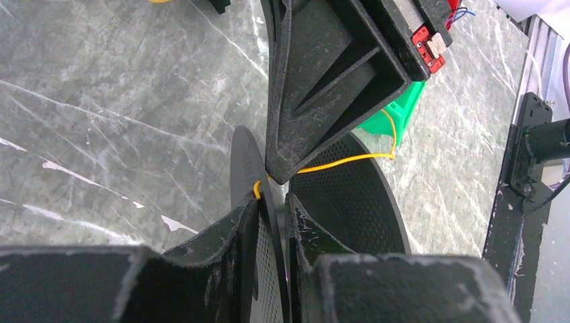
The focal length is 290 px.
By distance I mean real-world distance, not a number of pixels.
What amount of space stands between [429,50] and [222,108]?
24.6 centimetres

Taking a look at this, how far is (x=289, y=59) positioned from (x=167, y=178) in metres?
0.21

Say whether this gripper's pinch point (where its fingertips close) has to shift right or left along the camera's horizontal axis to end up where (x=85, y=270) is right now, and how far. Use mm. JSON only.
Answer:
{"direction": "left", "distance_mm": 17}

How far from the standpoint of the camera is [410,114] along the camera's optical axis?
1.252 feet

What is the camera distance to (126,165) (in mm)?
285

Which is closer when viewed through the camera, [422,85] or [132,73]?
[132,73]

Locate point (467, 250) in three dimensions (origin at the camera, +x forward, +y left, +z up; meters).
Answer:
(0.427, -0.272, -0.129)

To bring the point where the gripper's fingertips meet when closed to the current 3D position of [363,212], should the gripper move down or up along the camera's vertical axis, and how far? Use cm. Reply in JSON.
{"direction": "down", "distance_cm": 2.1}

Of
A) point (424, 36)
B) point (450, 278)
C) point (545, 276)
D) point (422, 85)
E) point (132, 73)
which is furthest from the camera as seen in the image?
point (545, 276)

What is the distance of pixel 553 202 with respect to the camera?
1.677ft

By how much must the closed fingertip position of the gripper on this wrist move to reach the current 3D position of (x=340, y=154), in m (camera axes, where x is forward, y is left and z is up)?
(0.074, -0.049, 0.024)

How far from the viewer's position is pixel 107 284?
0.03m

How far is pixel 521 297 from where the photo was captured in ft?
1.46

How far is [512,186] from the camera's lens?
1.545ft

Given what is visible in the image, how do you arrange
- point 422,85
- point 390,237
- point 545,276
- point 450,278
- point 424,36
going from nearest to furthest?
point 450,278, point 424,36, point 390,237, point 422,85, point 545,276

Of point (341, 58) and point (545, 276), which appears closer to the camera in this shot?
point (341, 58)

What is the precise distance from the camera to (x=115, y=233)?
0.27 metres

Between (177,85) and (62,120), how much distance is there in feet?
0.37

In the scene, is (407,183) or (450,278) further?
(407,183)

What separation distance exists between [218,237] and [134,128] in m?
0.25

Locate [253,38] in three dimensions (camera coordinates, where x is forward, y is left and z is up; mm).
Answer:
(356, 38, 154)

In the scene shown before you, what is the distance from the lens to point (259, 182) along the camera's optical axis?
14.7 centimetres

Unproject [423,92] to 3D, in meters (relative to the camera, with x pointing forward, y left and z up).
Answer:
(0.446, -0.215, 0.109)

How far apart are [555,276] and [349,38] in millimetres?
601

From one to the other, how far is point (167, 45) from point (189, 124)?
0.09 meters

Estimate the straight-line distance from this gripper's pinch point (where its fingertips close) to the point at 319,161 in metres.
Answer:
0.10

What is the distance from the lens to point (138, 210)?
283 mm
